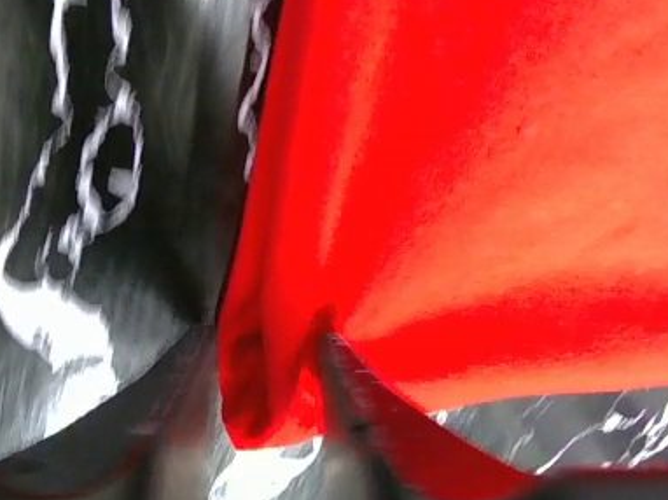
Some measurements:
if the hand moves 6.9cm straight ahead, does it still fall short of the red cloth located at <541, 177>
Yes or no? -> No.
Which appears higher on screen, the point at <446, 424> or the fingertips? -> The fingertips.
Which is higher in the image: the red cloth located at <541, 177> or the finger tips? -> The red cloth located at <541, 177>.
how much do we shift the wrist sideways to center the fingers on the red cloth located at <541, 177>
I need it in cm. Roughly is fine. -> right by 6
